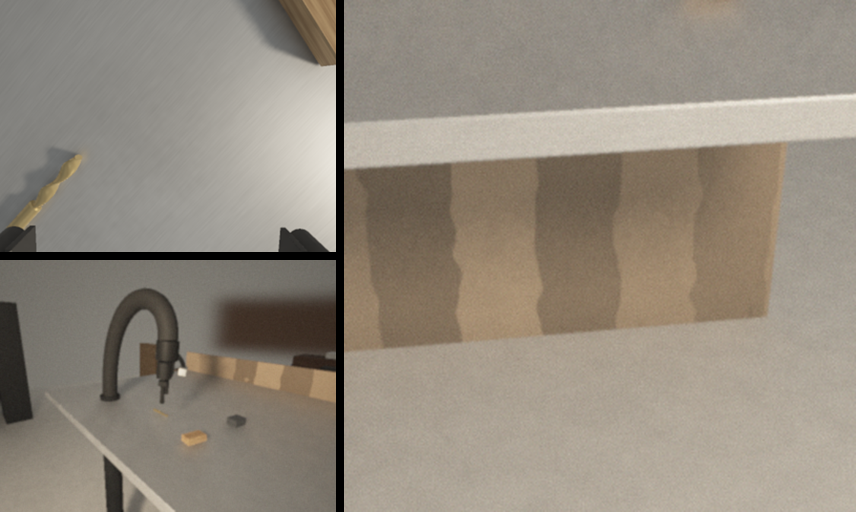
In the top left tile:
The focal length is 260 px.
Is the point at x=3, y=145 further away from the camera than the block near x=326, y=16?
Yes
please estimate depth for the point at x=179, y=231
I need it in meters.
0.193 meters
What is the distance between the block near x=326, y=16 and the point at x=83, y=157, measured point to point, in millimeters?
178 millimeters
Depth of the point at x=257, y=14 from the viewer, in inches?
6.7 inches
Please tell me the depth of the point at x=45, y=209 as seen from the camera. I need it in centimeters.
18.9 centimeters
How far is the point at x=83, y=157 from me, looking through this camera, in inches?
7.2 inches
